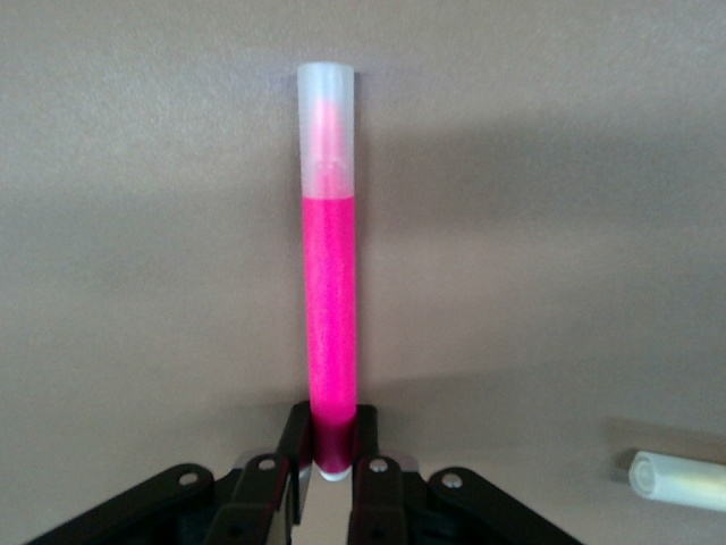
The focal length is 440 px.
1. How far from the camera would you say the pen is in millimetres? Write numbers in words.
one hundred twenty-seven millimetres
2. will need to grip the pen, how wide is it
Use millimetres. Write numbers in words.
fifteen millimetres
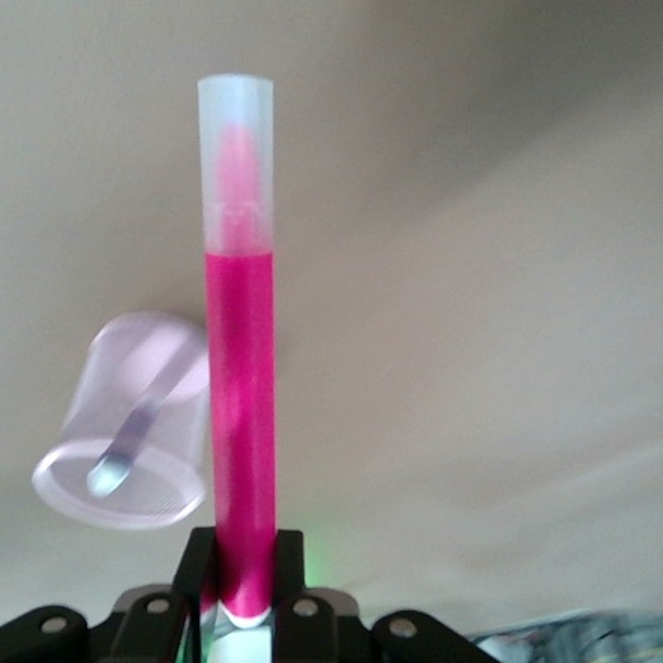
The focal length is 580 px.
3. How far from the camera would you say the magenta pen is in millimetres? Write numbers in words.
one hundred twenty-nine millimetres
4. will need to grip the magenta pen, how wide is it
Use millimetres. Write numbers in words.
fifteen millimetres
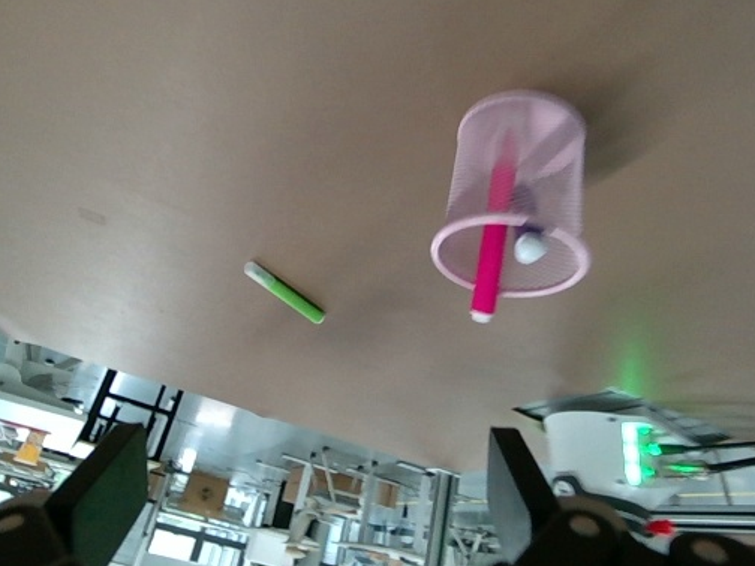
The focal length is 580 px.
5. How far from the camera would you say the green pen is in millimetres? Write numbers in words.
six hundred thirty-two millimetres
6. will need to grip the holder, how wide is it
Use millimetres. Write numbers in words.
seventy-two millimetres
